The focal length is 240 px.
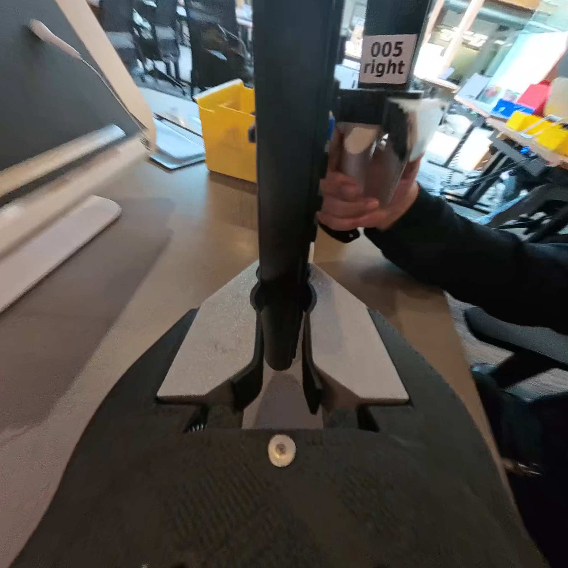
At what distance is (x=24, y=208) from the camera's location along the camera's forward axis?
141 millimetres

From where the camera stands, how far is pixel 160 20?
102.97 inches

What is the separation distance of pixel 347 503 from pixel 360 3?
6.921m

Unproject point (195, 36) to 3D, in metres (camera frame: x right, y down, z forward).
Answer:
(-0.597, -1.676, 1.612)

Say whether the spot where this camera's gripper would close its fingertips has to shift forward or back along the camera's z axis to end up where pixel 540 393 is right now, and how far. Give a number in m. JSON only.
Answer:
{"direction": "forward", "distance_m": 0.961}

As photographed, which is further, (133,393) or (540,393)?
(540,393)

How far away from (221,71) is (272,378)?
2120 mm

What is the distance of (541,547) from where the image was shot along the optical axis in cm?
23.5

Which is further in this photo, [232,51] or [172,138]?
[232,51]

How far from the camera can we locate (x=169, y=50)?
114.55 inches

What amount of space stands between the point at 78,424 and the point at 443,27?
24.276ft

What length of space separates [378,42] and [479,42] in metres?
7.118

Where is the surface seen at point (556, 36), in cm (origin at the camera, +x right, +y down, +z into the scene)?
(395.7, -359.3, 345.6)

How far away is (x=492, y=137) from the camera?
2087 millimetres

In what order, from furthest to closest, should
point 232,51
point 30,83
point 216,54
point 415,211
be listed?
point 232,51 → point 216,54 → point 415,211 → point 30,83

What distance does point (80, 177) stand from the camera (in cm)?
17.6

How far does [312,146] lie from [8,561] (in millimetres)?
228

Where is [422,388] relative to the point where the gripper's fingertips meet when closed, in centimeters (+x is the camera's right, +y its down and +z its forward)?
(3.9, 4.3, -8.7)

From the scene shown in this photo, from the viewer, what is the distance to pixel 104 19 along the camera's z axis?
1742 mm

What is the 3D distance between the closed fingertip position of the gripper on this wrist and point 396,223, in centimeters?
19.7

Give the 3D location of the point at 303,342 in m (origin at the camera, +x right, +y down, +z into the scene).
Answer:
(0.007, 0.020, 0.083)

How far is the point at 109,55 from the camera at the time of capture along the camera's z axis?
0.778 ft

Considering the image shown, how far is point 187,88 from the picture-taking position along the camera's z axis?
330.8 cm

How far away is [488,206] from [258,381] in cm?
367.6

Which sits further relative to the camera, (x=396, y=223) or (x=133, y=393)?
(x=396, y=223)

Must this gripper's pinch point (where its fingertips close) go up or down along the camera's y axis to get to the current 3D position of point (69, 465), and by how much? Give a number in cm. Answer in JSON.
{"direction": "down", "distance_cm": 5.4}

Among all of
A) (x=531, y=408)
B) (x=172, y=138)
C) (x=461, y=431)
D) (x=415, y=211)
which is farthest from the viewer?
(x=172, y=138)
